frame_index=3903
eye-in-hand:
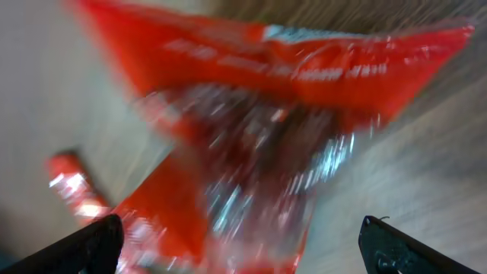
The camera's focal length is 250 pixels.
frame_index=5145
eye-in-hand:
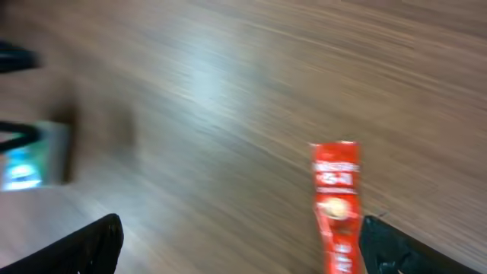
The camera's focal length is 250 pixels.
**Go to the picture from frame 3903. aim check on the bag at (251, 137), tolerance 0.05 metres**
yep

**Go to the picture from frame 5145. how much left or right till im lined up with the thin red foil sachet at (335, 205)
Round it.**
right by 0.07 metres

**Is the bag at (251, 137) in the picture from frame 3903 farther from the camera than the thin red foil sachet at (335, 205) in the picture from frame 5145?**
nope

